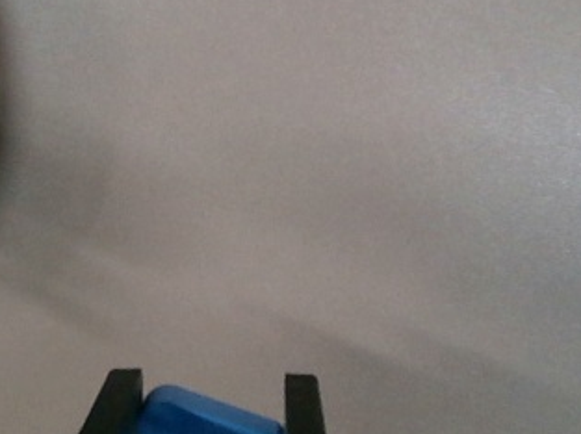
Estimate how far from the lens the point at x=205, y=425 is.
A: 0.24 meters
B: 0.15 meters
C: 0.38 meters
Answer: B: 0.15 meters
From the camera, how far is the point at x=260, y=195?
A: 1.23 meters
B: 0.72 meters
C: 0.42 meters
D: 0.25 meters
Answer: D: 0.25 meters
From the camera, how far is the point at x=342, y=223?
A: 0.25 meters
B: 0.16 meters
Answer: A: 0.25 meters
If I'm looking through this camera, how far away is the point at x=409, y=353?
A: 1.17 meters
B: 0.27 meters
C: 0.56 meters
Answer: B: 0.27 meters
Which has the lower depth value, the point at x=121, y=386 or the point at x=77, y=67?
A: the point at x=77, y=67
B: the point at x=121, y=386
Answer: B: the point at x=121, y=386
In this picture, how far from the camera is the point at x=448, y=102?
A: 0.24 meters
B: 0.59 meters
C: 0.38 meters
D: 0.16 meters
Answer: A: 0.24 meters
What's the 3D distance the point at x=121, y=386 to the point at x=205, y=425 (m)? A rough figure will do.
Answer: 0.02 meters
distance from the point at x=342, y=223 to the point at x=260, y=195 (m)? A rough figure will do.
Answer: 0.03 meters
